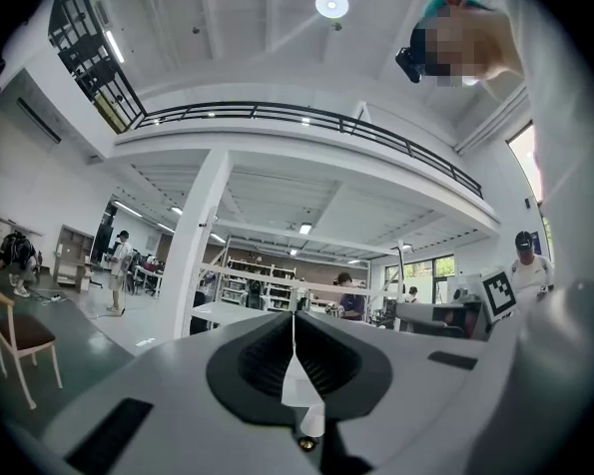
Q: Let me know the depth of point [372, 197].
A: Around 2.30 metres
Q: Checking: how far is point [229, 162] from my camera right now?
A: Around 1.51 metres
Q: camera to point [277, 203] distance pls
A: Around 2.96 metres
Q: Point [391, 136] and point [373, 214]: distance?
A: Around 1.48 metres
